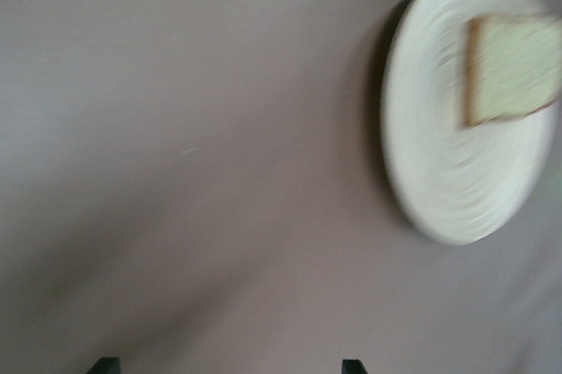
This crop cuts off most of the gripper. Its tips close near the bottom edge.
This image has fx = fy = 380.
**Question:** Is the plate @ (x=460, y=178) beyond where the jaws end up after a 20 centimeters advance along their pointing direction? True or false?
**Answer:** True

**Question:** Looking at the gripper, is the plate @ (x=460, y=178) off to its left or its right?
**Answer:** right

